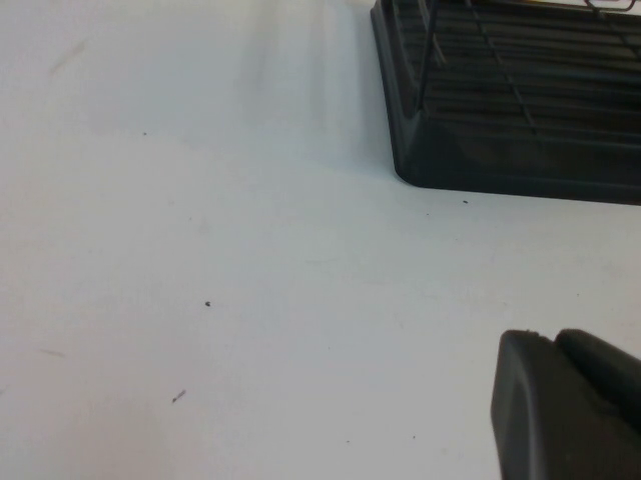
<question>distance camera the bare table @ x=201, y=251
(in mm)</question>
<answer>Roughly 332 mm from the viewpoint.</answer>
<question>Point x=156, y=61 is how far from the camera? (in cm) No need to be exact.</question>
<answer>The depth is 48 cm.</answer>
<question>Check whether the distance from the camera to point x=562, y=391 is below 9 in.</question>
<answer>yes</answer>
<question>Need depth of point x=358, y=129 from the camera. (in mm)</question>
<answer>Looks like 423 mm.</answer>
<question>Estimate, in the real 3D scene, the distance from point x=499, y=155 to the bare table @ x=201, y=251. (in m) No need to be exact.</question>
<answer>0.18 m</answer>
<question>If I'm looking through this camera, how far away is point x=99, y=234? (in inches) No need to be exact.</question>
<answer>Point x=99, y=234 sits about 13 in away.</answer>
